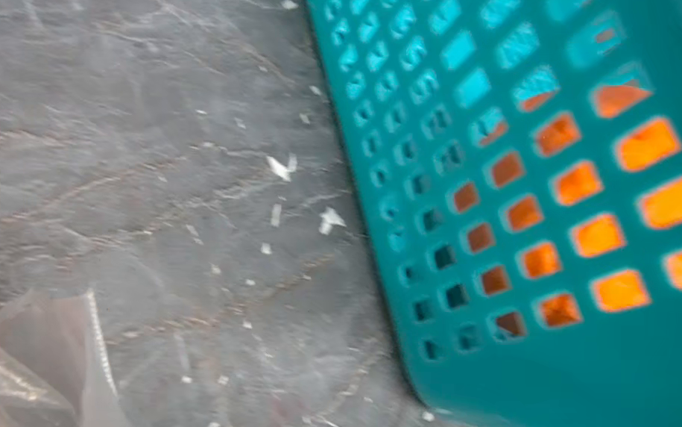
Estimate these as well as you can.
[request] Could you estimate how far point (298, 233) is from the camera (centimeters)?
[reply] 16.7 centimeters from the camera.
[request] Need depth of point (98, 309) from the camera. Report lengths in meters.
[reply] It's roughly 0.114 meters from the lens.
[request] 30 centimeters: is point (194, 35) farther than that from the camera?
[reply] Nope.
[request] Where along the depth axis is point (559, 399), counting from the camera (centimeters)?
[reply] The depth is 12.4 centimeters.
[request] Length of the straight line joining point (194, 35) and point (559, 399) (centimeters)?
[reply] I'd say 14.4 centimeters.
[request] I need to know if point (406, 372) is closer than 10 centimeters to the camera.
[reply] Nope.
